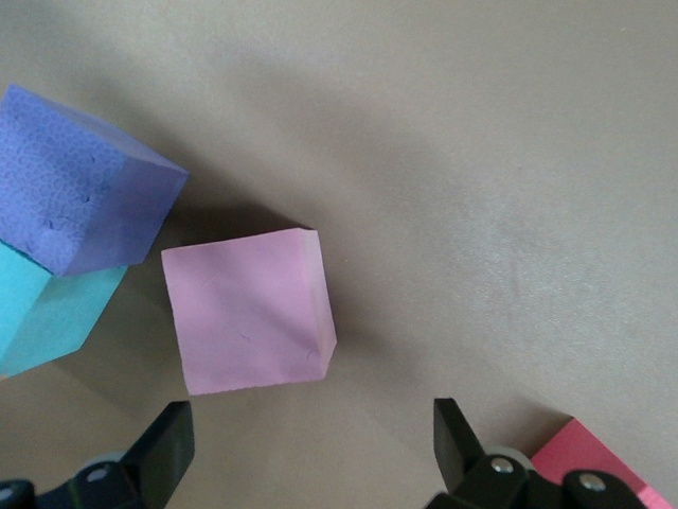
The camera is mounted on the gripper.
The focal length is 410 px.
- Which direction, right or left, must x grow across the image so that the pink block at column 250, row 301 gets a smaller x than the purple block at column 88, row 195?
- Left.
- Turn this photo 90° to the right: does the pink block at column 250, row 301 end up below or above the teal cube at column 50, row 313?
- Below.
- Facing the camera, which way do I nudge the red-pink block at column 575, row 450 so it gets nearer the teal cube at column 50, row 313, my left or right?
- Right.
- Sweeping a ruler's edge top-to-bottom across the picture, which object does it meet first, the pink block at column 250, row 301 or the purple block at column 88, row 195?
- The purple block.
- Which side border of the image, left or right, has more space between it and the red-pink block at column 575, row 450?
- Left.
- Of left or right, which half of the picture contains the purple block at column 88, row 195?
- Left.
